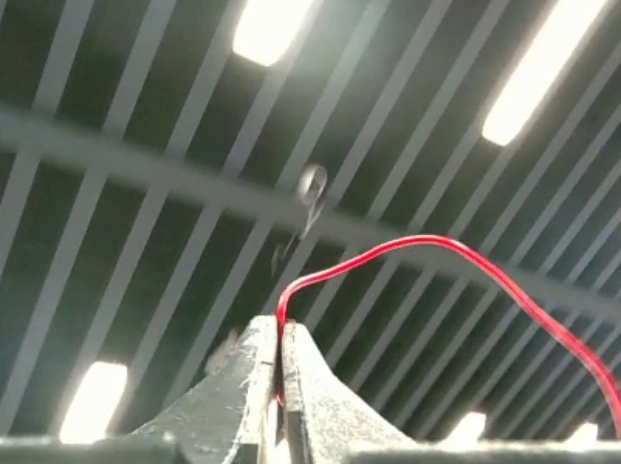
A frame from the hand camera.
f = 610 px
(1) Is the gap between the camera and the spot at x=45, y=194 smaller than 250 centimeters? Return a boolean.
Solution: True
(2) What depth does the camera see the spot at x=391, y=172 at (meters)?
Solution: 1.640 meters.
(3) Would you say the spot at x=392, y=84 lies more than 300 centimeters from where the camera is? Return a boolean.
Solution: False
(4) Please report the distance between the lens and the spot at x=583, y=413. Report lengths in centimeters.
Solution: 252.6 centimeters.
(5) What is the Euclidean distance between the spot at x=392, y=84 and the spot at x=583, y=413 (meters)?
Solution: 1.779 meters.
